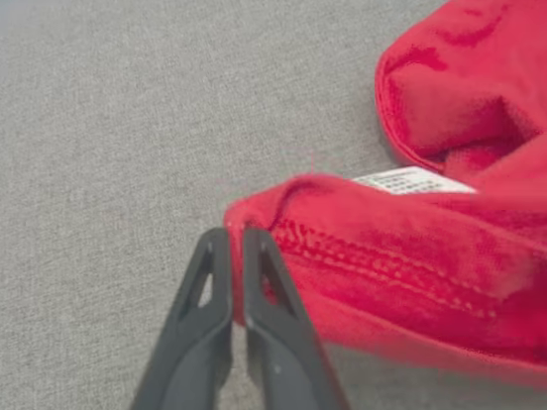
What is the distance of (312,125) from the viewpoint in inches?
8.83

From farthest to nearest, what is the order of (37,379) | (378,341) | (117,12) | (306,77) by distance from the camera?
(117,12)
(306,77)
(37,379)
(378,341)

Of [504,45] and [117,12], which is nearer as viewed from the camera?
[504,45]

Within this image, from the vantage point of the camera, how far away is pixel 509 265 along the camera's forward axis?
4.94 inches

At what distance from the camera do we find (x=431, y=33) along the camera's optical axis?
0.694 ft

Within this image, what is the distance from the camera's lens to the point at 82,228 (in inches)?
8.69

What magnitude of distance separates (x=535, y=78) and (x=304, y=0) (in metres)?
0.13

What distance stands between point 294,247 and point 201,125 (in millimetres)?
132

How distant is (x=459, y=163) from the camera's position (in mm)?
187

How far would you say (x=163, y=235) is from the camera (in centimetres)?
20.9

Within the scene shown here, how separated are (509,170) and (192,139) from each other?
0.455 ft

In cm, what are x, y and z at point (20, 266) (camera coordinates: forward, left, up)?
(21.7, 11.4, -2.8)

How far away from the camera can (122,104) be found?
259 mm

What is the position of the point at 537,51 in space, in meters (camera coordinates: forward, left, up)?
(0.213, -0.114, 0.066)

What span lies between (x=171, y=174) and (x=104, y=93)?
0.08 metres

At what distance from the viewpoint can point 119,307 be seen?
19.7 cm

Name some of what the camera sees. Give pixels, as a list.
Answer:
- white label (411, 181)

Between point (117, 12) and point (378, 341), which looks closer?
point (378, 341)
